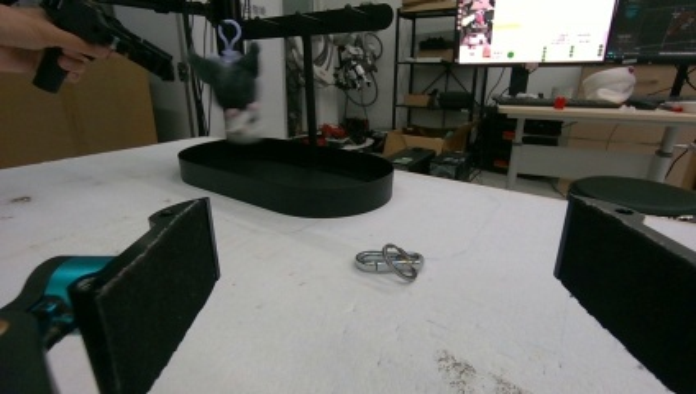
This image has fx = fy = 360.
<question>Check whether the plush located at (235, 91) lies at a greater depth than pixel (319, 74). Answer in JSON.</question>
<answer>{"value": false}</answer>
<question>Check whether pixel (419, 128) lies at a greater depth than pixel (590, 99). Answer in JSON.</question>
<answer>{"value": true}</answer>
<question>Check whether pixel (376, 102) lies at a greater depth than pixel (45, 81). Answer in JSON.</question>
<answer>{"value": true}</answer>
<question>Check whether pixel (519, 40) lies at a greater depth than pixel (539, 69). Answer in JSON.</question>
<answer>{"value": false}</answer>
